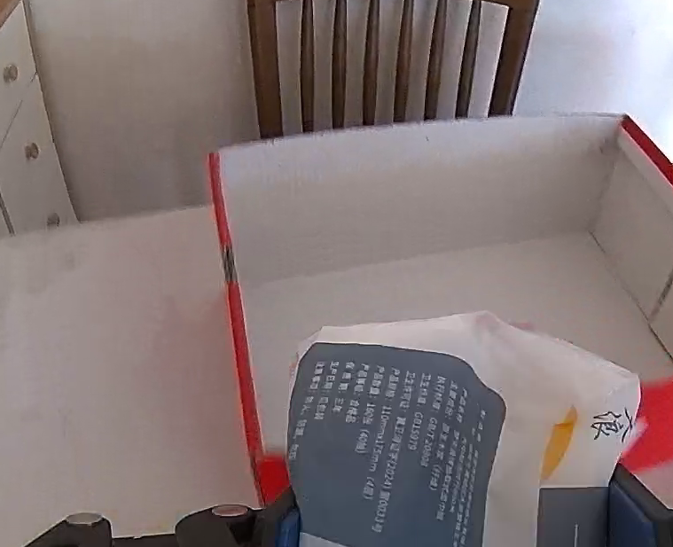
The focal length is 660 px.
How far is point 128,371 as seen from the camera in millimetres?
399

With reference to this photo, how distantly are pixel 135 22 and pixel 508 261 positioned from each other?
2.636 feet

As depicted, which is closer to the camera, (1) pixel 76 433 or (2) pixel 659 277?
(1) pixel 76 433

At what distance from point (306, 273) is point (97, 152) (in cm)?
83.0

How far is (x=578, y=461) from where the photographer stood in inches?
4.94

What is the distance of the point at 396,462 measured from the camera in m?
0.117

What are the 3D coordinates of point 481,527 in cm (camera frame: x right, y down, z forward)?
(2.7, 4.8, 11.8)

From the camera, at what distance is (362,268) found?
455 millimetres

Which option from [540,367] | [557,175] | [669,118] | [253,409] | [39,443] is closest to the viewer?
[540,367]

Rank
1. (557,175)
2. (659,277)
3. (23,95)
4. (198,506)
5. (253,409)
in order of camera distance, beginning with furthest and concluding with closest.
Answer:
(23,95), (557,175), (659,277), (198,506), (253,409)

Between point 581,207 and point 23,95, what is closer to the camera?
point 581,207

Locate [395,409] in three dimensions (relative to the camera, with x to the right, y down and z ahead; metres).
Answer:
(0.011, 0.026, 0.124)

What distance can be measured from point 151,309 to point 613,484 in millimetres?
365

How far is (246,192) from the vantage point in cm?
39.8

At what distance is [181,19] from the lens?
3.285 feet

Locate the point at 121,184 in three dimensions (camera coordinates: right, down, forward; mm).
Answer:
(-405, -166, 1194)

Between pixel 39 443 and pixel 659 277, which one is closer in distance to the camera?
pixel 39 443

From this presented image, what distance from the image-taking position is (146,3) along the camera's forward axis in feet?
3.182

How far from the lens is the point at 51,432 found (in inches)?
14.40

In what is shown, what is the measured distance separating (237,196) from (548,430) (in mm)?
298

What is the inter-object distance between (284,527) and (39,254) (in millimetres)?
438

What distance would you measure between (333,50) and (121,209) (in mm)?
503

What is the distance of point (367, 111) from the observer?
112.3cm
